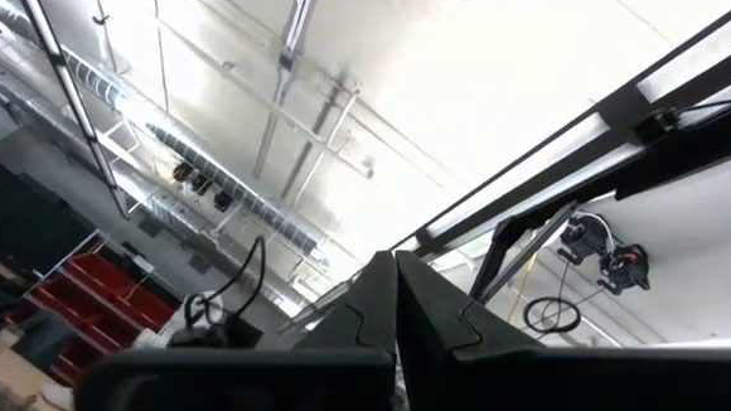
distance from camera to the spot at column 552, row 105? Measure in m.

1.40

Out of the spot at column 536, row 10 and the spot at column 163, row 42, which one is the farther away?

spot at column 163, row 42

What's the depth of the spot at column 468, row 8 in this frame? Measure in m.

1.30

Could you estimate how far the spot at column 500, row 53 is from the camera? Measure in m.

1.36

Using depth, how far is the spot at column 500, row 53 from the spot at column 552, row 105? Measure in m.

0.25

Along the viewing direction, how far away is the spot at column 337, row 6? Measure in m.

1.52

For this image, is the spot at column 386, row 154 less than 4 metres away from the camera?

Yes

